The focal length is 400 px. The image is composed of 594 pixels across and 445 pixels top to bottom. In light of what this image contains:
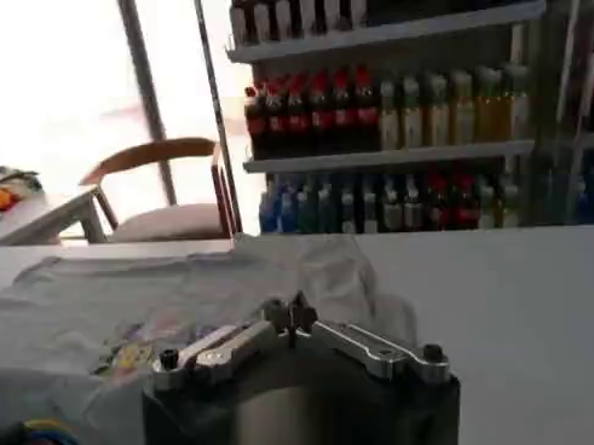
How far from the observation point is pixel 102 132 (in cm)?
214.5

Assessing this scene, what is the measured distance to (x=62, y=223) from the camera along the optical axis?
1.00 meters

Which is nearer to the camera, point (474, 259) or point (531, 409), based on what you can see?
point (531, 409)

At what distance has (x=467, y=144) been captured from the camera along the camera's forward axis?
4.057 feet

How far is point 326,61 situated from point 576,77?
78.3cm

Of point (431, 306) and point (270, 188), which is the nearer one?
point (431, 306)

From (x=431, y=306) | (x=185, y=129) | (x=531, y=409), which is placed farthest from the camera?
(x=185, y=129)

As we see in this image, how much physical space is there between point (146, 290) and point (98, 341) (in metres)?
0.11

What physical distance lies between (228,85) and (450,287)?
1.68m

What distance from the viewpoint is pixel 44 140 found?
223.5 centimetres

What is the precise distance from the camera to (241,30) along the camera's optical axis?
1254 millimetres

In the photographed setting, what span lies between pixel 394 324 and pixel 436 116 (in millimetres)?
964

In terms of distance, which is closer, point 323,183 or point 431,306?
point 431,306

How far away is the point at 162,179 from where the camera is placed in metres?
2.15

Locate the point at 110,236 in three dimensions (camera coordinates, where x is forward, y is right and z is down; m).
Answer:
(1.603, -0.765, 0.057)

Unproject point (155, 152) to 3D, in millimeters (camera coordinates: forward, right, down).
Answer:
(1815, -651, -319)

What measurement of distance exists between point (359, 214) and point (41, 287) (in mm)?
1013

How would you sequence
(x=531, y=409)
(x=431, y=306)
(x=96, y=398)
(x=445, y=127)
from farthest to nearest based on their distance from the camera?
(x=445, y=127)
(x=431, y=306)
(x=96, y=398)
(x=531, y=409)

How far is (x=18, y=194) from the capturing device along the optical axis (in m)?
1.08

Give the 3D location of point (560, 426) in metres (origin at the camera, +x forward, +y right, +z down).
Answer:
(0.296, 0.192, 0.148)

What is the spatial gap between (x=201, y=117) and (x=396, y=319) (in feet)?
5.89

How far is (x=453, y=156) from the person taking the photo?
1.24m

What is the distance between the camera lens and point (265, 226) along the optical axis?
4.798 ft
